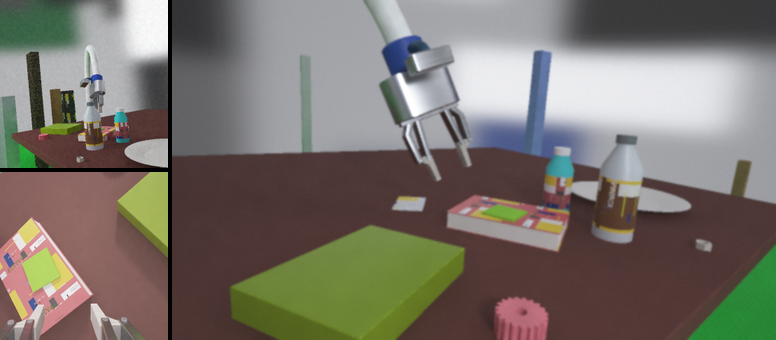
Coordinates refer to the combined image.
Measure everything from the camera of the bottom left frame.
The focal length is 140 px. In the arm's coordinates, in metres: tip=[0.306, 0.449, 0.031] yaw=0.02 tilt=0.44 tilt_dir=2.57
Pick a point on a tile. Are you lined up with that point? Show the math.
Tile: at (41, 269)
Where the gripper would land: (86, 300)
Error right in the image: about -0.067 m
Error up in the image: about 0.051 m
Image right, in the arm's axes = (cos(yaw), sin(yaw)) = (cos(0.02), sin(0.02)) = (1.000, 0.020)
Image up, in the arm's axes = (-sin(yaw), cos(yaw)) = (-0.020, 1.000)
Move = error right * image right + error up * image up = -0.067 * (1.000, 0.020) + 0.051 * (-0.020, 1.000) = (-0.068, 0.050) m
Goal = tip + move = (0.306, 0.449) + (-0.068, 0.050) = (0.238, 0.499) m
Length of the move = sqrt((-0.068)^2 + 0.050^2) = 0.084 m
Lined up (within 0.02 m)? 0.084 >= 0.02, so no
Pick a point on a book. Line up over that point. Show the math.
Book: at (48, 295)
Where the gripper would land: (86, 300)
Error right in the image: about -0.055 m
Error up in the image: about 0.010 m
Image right, in the arm's axes = (cos(yaw), sin(yaw)) = (cos(0.02), sin(0.02)) = (1.000, 0.020)
Image up, in the arm's axes = (-sin(yaw), cos(yaw)) = (-0.020, 1.000)
Move = error right * image right + error up * image up = -0.055 * (1.000, 0.020) + 0.010 * (-0.020, 1.000) = (-0.055, 0.009) m
Goal = tip + move = (0.306, 0.449) + (-0.055, 0.009) = (0.251, 0.458) m
Length of the move = sqrt((-0.055)^2 + 0.009^2) = 0.056 m
Lined up already (within 0.02 m)? 0.056 >= 0.02, so no
